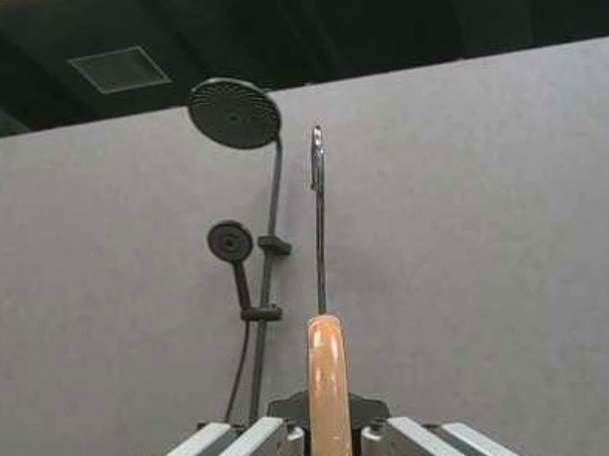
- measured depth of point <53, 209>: 202 centimetres
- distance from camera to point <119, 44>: 423 centimetres
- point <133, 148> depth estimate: 199 centimetres
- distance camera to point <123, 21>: 403 centimetres
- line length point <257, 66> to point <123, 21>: 96 centimetres
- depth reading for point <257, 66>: 447 centimetres
